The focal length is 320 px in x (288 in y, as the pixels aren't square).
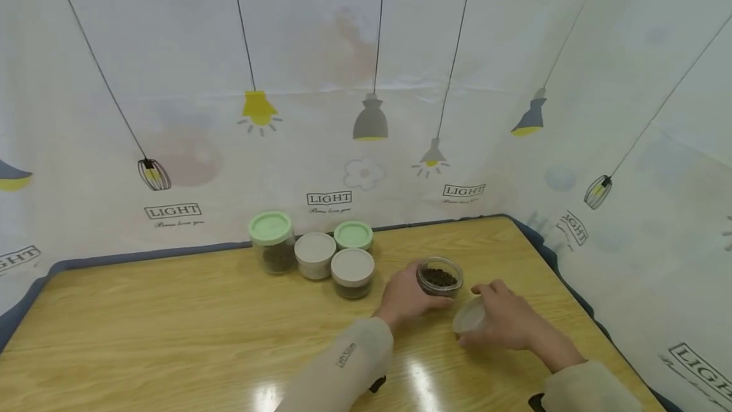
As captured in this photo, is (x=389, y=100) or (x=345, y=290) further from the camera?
(x=345, y=290)

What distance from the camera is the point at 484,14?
451mm

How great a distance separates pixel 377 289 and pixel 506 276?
0.262m

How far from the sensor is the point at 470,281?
633 millimetres

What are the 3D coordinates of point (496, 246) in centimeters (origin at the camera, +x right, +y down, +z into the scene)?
(28.5, 9.6, 69.9)

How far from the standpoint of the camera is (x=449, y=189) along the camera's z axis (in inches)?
26.94

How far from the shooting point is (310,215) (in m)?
0.662

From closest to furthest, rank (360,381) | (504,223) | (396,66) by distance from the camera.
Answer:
1. (360,381)
2. (396,66)
3. (504,223)

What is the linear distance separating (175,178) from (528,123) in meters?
0.637

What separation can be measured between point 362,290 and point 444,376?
0.200 m

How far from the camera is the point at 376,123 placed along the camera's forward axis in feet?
1.835

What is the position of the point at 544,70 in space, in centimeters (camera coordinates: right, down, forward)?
(28.8, -24.4, 51.3)

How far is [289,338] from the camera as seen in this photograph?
1.778ft

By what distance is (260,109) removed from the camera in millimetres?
495

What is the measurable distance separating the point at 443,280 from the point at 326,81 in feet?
1.420

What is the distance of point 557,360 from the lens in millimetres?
371

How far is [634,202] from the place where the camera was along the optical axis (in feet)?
1.580

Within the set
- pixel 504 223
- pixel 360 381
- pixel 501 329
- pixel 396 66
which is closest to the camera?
pixel 360 381

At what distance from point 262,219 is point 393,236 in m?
0.300

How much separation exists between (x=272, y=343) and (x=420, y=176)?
438 millimetres

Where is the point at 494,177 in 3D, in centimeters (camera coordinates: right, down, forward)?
(27.0, -6.7, 67.0)

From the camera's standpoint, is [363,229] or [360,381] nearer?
[360,381]

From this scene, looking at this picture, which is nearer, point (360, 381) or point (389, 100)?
point (360, 381)
